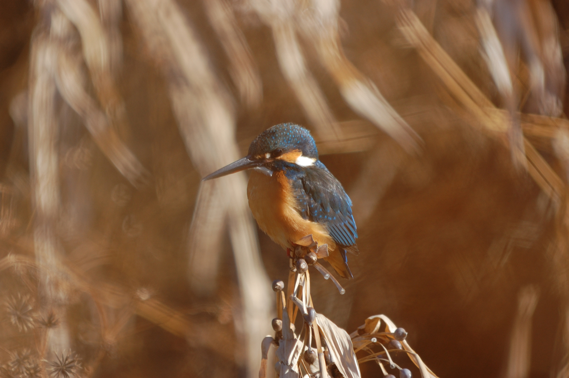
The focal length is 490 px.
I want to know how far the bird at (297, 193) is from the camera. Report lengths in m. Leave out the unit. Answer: 0.305
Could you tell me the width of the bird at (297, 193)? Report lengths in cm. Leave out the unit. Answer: 5.6
